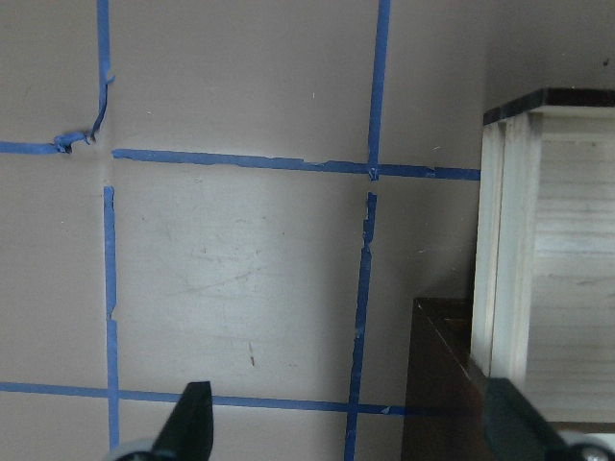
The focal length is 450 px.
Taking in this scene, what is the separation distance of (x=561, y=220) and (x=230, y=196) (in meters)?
0.267

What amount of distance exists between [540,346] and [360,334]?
0.558 feet

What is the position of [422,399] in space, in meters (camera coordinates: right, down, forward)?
(0.096, 0.143, 0.383)

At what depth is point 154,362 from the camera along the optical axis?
440 millimetres

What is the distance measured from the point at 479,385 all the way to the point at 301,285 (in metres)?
0.195

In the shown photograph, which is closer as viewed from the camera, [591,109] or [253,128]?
[591,109]

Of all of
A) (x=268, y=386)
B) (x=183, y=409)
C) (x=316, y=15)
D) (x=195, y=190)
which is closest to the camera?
(x=183, y=409)

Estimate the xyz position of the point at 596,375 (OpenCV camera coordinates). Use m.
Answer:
(0.196, 0.098, 0.304)

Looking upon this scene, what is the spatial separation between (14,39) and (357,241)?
35.1 centimetres

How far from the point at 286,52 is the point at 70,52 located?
0.189 metres

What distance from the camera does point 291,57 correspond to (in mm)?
387

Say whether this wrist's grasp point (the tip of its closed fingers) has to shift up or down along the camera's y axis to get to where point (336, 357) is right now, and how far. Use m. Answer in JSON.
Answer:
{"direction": "down", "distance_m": 0.066}

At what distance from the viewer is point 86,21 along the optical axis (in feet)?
1.257

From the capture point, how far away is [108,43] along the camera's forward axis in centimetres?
38.6

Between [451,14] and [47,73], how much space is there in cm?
35.5

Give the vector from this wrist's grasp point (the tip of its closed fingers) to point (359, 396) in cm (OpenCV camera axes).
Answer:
(3.7, 10.6, 28.4)

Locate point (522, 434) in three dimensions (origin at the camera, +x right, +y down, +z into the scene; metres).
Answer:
(0.057, 0.054, 0.119)

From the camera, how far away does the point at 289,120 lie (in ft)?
1.302

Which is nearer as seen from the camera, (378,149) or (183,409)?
(183,409)

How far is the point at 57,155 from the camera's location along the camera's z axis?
15.91 inches

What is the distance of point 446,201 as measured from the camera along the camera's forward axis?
1.340 ft

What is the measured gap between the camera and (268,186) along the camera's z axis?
40.8 cm

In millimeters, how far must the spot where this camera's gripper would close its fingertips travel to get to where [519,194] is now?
157

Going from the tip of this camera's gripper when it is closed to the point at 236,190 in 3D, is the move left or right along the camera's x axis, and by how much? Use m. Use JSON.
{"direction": "left", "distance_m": 0.080}

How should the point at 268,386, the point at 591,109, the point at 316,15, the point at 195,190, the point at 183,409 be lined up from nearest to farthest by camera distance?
the point at 183,409 < the point at 591,109 < the point at 316,15 < the point at 195,190 < the point at 268,386

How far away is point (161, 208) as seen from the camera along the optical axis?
0.412 meters
